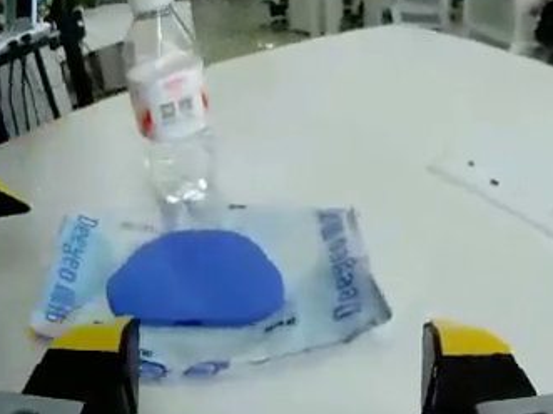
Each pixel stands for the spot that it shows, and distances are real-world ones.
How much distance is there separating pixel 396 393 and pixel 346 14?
3.662 meters

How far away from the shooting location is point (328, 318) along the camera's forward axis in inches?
7.16

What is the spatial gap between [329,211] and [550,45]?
7.298ft

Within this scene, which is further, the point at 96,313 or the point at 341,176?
the point at 341,176

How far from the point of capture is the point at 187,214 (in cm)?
25.5

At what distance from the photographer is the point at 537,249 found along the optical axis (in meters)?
0.214

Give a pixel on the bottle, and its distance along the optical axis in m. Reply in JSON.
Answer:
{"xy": [169, 106], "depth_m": 0.229}

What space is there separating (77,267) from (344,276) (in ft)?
0.570

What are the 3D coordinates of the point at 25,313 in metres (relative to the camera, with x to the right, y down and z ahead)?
(-0.177, 0.081, 0.198)

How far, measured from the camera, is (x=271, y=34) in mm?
3924

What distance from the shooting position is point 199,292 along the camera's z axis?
0.659 ft

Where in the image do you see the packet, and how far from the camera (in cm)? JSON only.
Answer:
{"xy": [329, 282], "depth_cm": 19.9}

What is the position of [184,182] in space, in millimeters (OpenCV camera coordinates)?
(-73, -19, 276)

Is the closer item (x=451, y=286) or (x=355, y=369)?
(x=355, y=369)

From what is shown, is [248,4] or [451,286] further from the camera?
[248,4]

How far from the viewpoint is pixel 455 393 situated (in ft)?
0.231

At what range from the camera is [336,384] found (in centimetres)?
16.4

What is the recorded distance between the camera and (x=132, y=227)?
0.809 ft

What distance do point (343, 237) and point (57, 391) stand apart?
18.3cm
